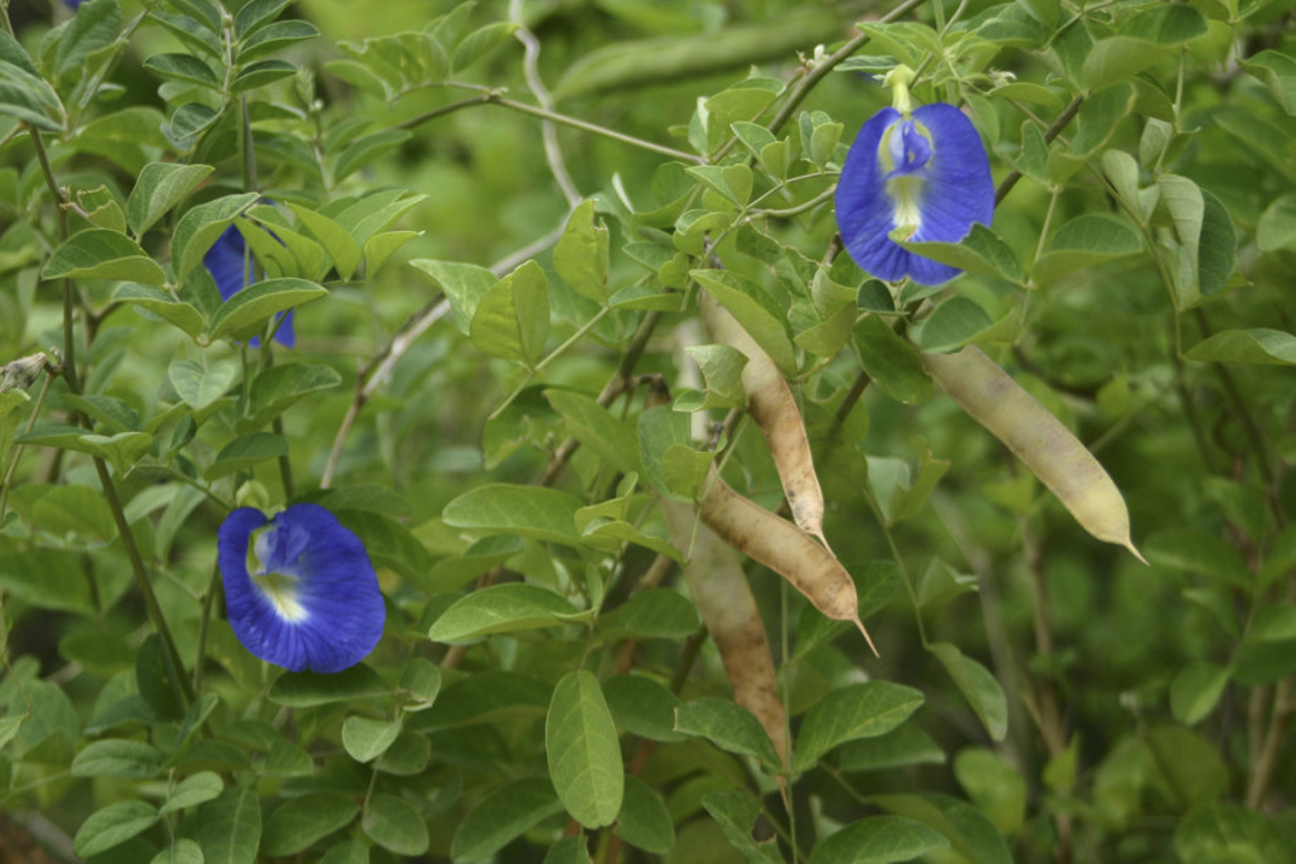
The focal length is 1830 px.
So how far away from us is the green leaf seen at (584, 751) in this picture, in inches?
18.5 inches.
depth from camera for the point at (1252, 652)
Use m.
0.597 metres.
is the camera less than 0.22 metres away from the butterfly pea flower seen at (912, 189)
No.
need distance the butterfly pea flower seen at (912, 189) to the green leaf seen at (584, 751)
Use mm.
164 millimetres.
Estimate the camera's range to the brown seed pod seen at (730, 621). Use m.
0.490 metres.
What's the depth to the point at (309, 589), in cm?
49.8 centimetres.
